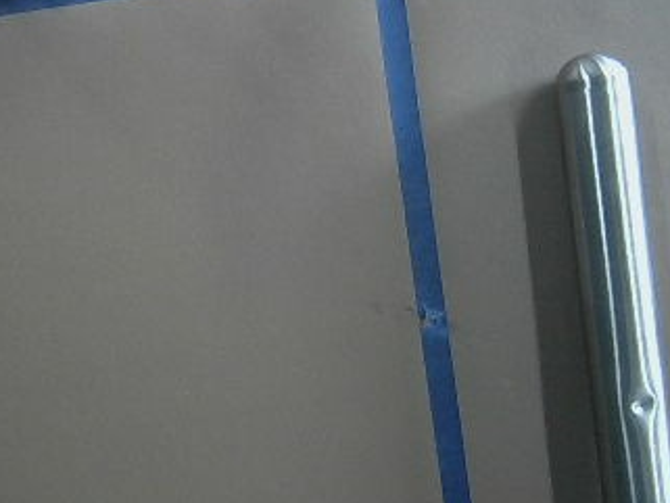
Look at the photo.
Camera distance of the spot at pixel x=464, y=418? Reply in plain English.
The spot at pixel x=464, y=418 sits 35.7 cm from the camera.

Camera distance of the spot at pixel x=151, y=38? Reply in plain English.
The spot at pixel x=151, y=38 sits 33.6 cm from the camera.

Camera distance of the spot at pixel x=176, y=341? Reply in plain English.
The spot at pixel x=176, y=341 sits 34.8 cm from the camera.

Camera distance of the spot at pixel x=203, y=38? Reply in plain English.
The spot at pixel x=203, y=38 sits 33.7 cm from the camera.

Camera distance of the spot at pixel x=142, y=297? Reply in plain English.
The spot at pixel x=142, y=297 sits 34.5 cm from the camera.

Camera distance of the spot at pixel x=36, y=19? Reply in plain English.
The spot at pixel x=36, y=19 sits 33.3 cm from the camera.

